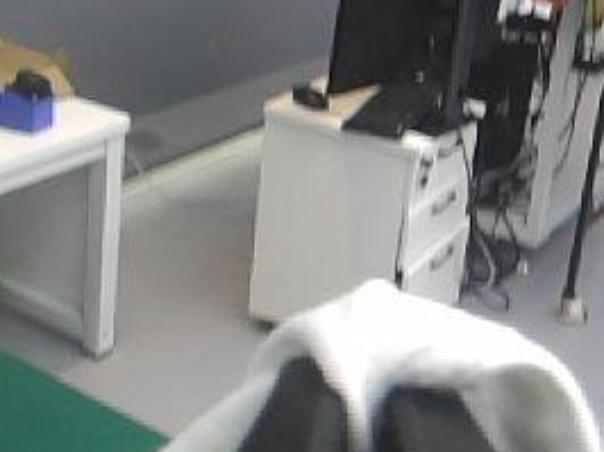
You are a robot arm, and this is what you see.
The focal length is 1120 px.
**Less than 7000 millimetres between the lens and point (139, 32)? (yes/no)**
yes

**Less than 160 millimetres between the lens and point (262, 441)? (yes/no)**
yes

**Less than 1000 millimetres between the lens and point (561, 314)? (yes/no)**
no

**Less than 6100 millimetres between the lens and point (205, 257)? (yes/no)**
yes

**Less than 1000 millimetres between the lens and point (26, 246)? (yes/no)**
no

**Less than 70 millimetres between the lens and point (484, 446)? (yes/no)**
no

